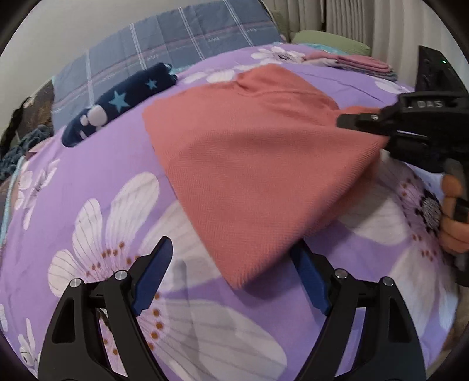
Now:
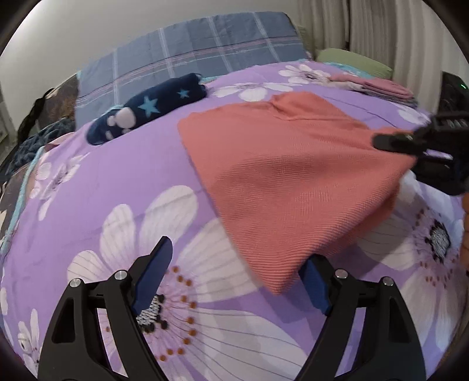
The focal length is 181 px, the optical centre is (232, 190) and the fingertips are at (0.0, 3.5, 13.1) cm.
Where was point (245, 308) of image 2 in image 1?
[210, 297]
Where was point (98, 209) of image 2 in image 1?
[72, 207]
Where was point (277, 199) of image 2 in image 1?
[240, 178]
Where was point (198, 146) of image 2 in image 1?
[160, 130]
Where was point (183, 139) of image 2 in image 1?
[146, 126]
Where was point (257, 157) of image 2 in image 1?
[215, 135]
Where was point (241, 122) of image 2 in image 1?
[201, 102]
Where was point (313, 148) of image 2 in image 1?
[276, 123]
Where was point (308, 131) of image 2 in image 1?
[272, 106]
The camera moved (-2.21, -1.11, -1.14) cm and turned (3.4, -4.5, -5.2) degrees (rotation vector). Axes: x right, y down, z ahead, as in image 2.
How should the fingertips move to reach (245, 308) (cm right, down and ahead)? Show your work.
In image 1: (210, 297)
Lens distortion: too large to triangulate
Estimated depth ≈ 10.9 cm
Right of the camera ≈ 0.9 cm
Down from the camera ≈ 8.4 cm
Offset = (right, down, depth) - fingertips = (0.9, 8.4, 10.9) - (0.0, 3.5, 13.1) = (0.9, 4.9, -2.2) cm
Between the fingers? no
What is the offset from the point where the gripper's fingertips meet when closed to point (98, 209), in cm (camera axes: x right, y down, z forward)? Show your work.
In image 1: (72, 207)
Lens distortion: too large to triangulate
Estimated depth ≈ 20.1 cm
Right of the camera ≈ -18.7 cm
Down from the camera ≈ 2.7 cm
Offset = (right, down, depth) - fingertips = (-18.7, 2.7, 20.1) - (0.0, 3.5, 13.1) = (-18.7, -0.8, 7.0) cm
Between the fingers? no
